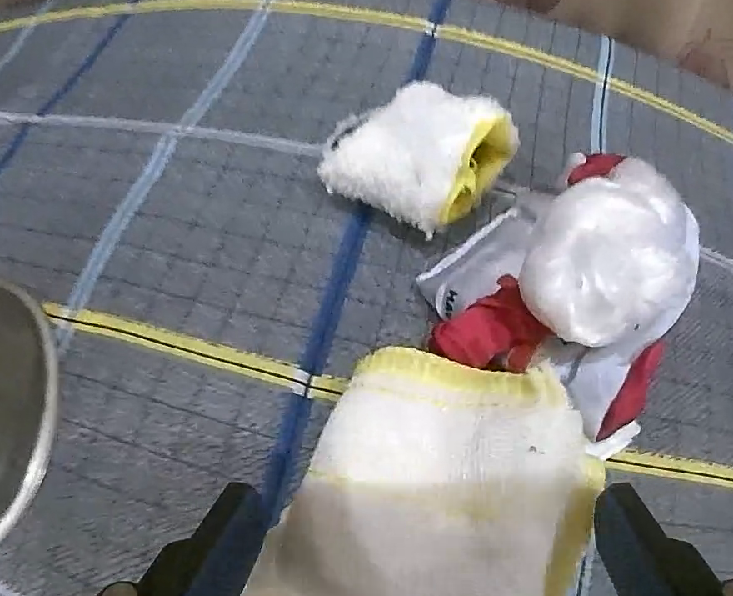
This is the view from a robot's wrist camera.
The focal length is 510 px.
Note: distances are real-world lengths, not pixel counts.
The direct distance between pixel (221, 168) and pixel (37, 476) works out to fifteen centimetres.
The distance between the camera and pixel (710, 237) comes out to twenty-two centimetres.
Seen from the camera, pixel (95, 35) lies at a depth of twenty-eight centimetres.
